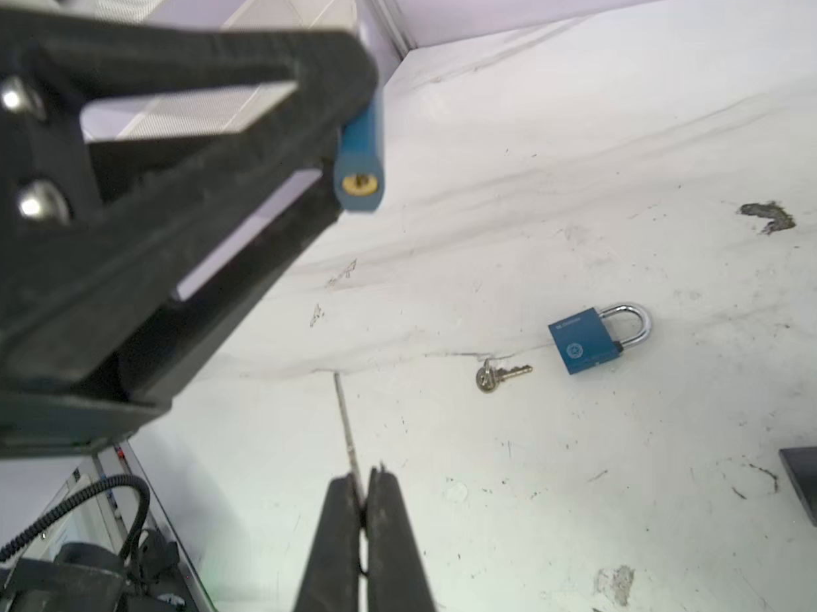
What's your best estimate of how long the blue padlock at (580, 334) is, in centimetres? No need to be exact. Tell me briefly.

My estimate is 6 centimeters.

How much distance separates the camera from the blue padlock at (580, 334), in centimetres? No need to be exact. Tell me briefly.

Estimated at 31 centimeters.

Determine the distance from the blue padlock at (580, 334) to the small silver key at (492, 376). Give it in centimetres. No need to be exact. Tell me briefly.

Just about 7 centimeters.

